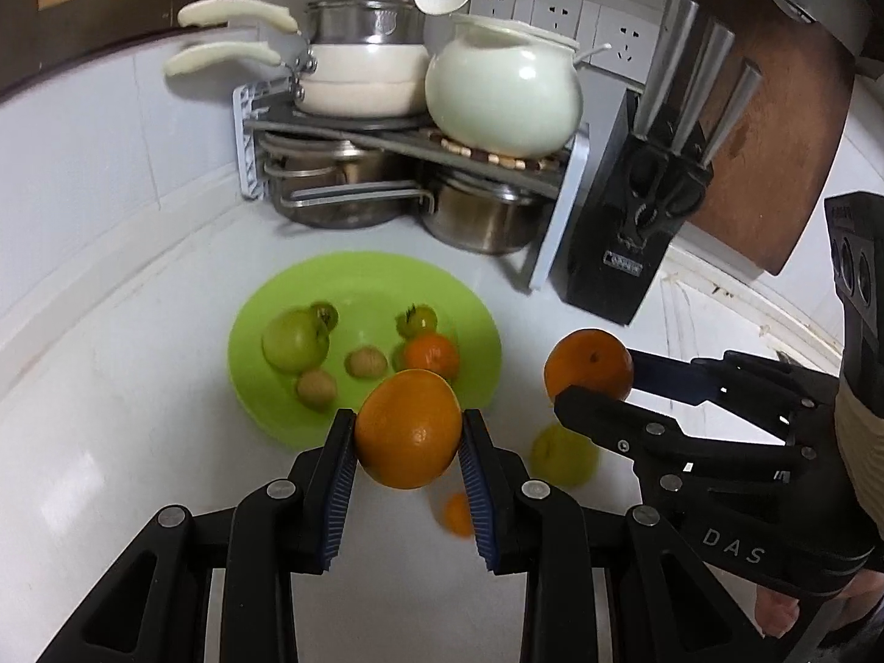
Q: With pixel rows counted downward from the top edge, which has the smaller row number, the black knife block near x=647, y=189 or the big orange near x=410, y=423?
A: The black knife block
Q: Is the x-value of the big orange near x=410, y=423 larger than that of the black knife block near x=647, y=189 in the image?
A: No
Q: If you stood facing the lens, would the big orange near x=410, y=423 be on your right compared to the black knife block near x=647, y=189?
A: Yes
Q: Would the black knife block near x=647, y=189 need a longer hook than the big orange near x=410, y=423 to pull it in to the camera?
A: Yes
